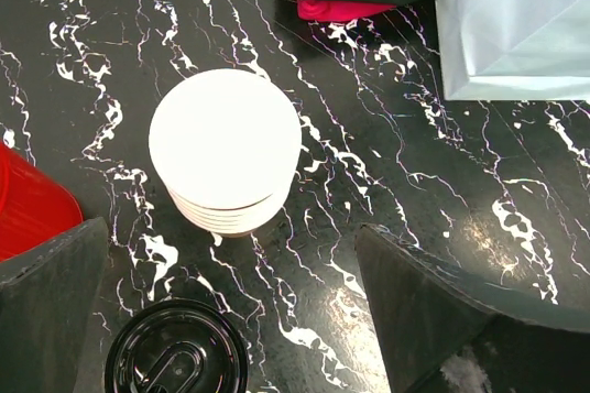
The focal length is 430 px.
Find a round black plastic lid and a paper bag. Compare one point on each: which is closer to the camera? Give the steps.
Round black plastic lid: at (177, 361), depth ≈ 28.5 cm
Paper bag: at (513, 10), depth ≈ 31.9 cm
Depths: 28.5 < 31.9
Closer to the camera: round black plastic lid
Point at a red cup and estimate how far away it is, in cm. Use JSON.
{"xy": [23, 208], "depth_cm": 28.5}
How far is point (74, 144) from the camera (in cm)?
41.8
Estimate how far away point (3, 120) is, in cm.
42.9
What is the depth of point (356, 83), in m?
0.433
